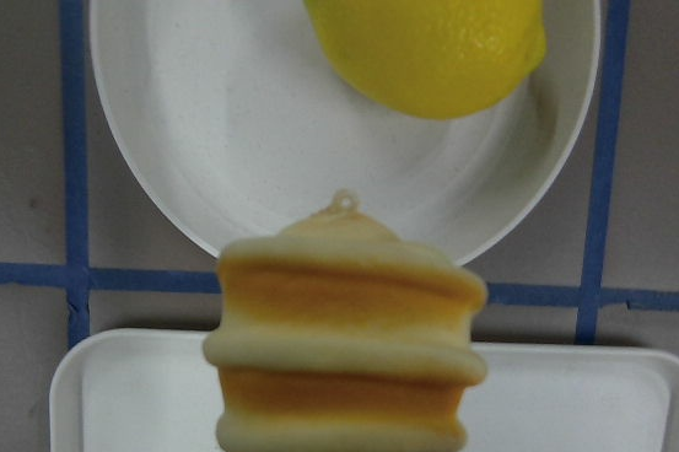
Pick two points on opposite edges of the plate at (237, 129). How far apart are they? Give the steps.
Real span ≈ 18.7 cm
Edge pixels: (112, 131), (578, 131)
Span in pixels = 578 - 112 = 466 px
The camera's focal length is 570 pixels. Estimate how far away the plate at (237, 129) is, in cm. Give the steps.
Depth = focal length * real span / span in pixels = 570 * 18.7 / 466 = 22.9 cm
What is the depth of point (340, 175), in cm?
25.5
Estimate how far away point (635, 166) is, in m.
0.263
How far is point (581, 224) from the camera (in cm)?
26.6
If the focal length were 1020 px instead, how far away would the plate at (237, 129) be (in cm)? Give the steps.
Depth = focal length * real span / span in pixels = 1020 * 18.7 / 466 = 40.9 cm
